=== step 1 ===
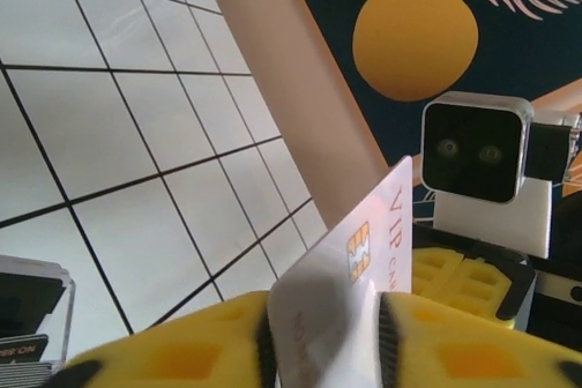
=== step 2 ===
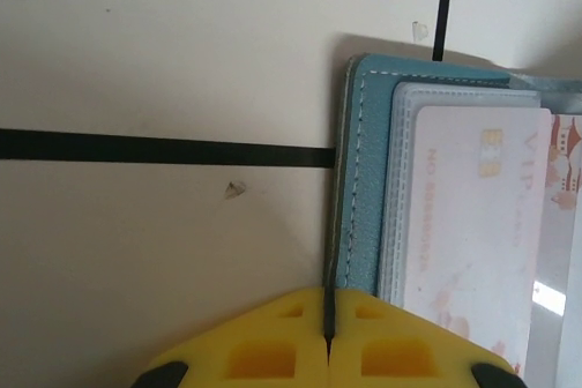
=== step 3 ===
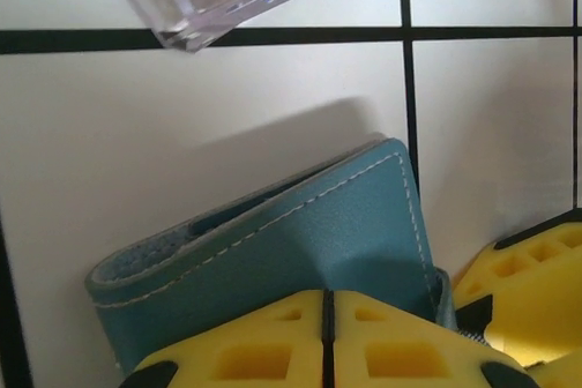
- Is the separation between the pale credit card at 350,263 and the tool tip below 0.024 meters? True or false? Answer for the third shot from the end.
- True
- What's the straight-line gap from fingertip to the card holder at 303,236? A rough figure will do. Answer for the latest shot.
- Approximately 0.02 meters.
